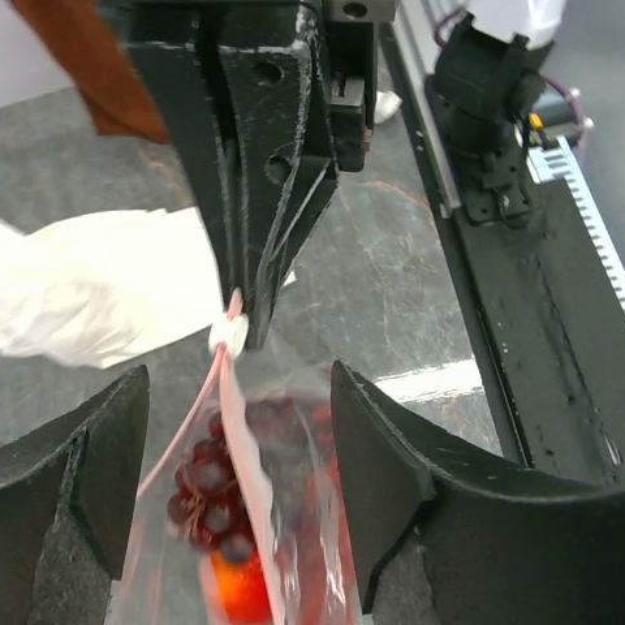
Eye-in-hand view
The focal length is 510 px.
**Question:** Let me know the depth of the orange @ x=240, y=595.
**Answer:** 31.4 centimeters.

